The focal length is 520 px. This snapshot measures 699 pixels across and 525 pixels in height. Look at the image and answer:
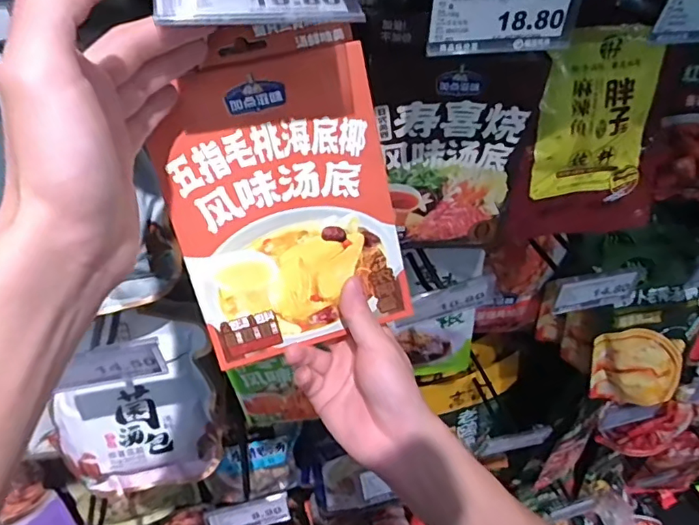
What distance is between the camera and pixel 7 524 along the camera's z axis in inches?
31.19

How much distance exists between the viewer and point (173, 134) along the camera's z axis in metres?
0.32

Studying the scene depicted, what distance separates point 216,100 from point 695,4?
332 mm

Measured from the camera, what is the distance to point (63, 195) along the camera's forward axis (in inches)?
7.23

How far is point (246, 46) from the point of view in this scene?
0.33 m

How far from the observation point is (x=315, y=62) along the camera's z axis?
0.32 metres

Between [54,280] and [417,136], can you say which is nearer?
[54,280]

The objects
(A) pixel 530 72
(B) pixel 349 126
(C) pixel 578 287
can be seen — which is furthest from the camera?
(C) pixel 578 287

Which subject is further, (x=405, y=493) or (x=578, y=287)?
(x=578, y=287)

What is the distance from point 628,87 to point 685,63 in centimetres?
8.7

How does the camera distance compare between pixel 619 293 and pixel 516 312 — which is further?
pixel 516 312

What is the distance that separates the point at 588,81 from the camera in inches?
18.53

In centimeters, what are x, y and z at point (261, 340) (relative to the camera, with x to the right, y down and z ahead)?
(-6.0, 5.3, 36.4)

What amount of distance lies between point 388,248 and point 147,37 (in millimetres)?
192

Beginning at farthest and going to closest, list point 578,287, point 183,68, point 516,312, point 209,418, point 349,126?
point 516,312 → point 209,418 → point 578,287 → point 349,126 → point 183,68

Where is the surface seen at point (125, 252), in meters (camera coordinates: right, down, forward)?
(-0.093, -0.004, 0.223)

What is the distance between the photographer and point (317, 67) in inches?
12.66

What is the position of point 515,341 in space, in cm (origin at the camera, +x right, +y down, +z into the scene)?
(36.7, 17.5, 113.7)

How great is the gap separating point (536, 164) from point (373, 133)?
0.24 m

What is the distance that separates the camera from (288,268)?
35.1cm

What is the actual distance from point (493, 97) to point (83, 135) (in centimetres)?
31.2

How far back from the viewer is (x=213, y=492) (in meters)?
0.92

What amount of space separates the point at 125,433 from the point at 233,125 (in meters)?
0.40
